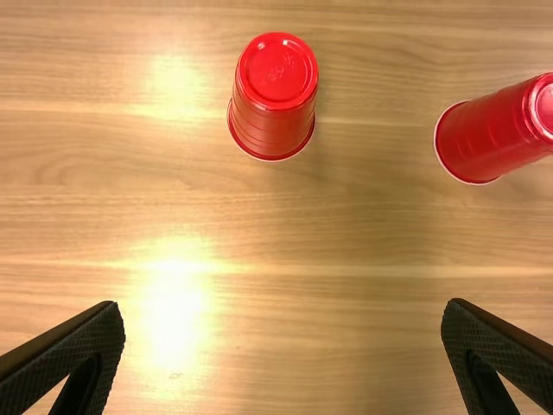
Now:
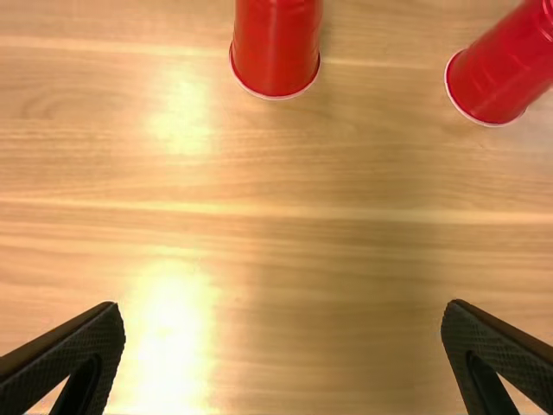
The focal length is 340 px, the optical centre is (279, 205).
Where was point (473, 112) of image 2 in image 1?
[457, 172]
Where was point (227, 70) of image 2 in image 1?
[225, 131]
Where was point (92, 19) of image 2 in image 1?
[94, 80]
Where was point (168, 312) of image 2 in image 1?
[178, 359]
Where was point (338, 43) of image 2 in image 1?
[333, 101]
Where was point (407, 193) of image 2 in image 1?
[391, 250]
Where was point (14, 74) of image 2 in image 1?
[26, 140]
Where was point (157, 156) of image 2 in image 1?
[163, 219]
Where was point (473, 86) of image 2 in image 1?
[460, 153]
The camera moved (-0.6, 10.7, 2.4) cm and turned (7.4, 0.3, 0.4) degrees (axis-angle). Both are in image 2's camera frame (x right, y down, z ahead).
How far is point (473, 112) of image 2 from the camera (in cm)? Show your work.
In image 1: (457, 172)
Lens distortion: small
Corrected for the turn = (457, 172) rotated by (-7.4, -0.3, -0.4) degrees = (454, 215)
Parallax in y = 215 - 112 = 103 px
Pixels from centre = 215 - 205 = 10 px
Depth = (focal length * move down - pixels from centre * move ahead) / parallax = (340 * 10.7 - 10 * 2.4) / 103 = (3638 - 24) / 103 = 3614 / 103 = 35.1 cm
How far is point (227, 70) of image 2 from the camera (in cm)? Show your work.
In image 1: (225, 131)
Lens distortion: small
Corrected for the turn = (225, 131) rotated by (-7.4, -0.3, -0.4) degrees = (224, 176)
Parallax in y = 176 - 70 = 106 px
Pixels from centre = 176 - 205 = -29 px
Depth = (focal length * move down - pixels from centre * move ahead) / parallax = (340 * 10.7 - (-29) * 2.4) / 106 = (3638 - (-69.6)) / 106 = 3707.6 / 106 = 35.0 cm
